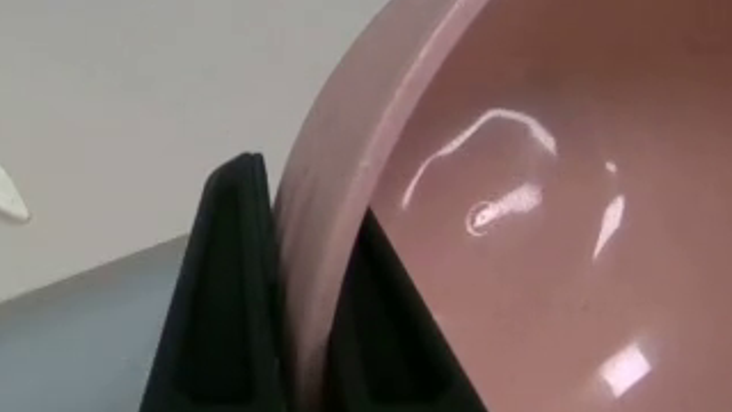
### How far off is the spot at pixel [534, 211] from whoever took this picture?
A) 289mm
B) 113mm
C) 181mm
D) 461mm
C) 181mm

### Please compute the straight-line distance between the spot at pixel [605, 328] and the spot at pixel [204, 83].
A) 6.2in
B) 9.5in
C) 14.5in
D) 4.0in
C) 14.5in

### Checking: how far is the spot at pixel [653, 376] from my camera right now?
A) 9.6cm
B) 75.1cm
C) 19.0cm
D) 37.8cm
C) 19.0cm

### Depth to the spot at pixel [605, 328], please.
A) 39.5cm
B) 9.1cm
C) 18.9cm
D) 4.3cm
C) 18.9cm

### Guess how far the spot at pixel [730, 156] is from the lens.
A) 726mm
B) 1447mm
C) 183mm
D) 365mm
C) 183mm

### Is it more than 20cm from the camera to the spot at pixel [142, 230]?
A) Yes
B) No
A) Yes

